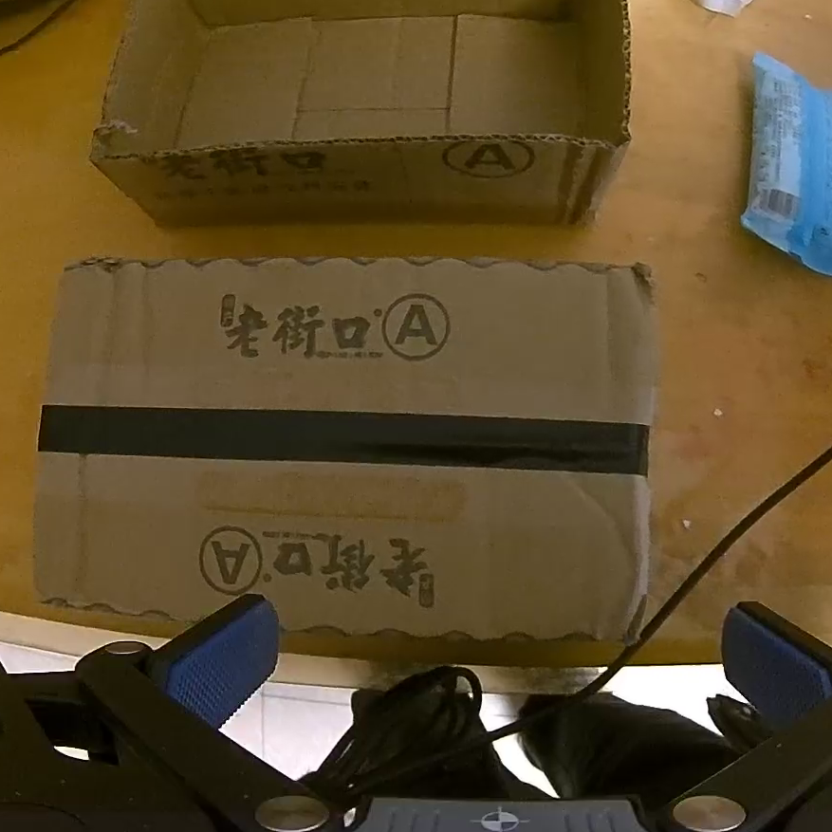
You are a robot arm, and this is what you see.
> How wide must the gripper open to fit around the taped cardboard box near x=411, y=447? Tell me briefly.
roughly 4.9 inches
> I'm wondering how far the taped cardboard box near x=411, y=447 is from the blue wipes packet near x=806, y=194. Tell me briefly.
Straight line: 9.3 inches.
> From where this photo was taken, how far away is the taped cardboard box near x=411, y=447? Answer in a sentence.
The depth is 9.0 inches.
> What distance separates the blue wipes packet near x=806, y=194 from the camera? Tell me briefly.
About 12.3 inches.
